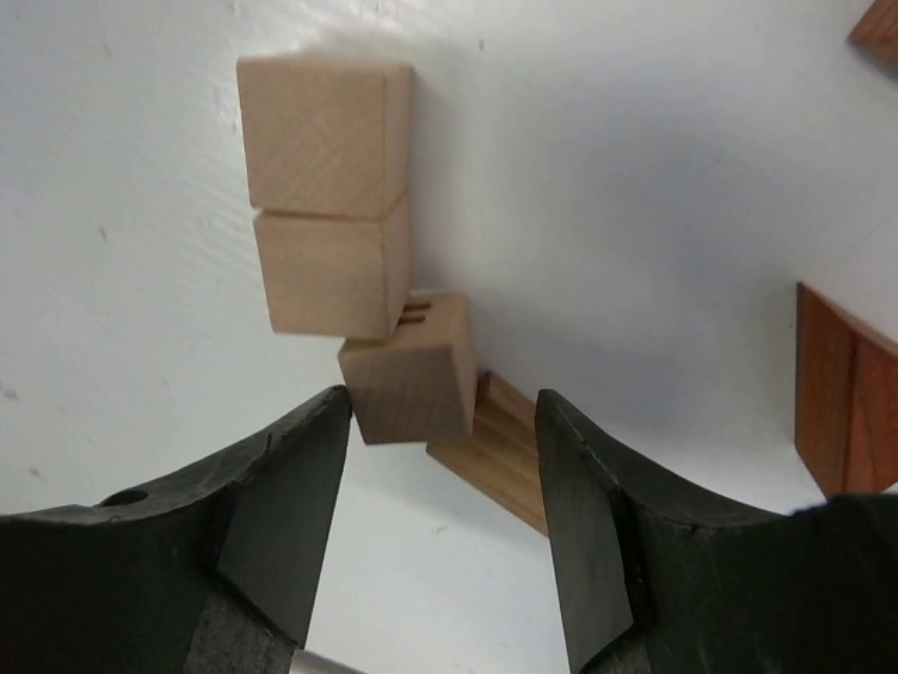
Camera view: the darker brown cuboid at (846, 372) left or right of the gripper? right
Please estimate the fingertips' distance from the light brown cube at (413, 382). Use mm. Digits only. 14
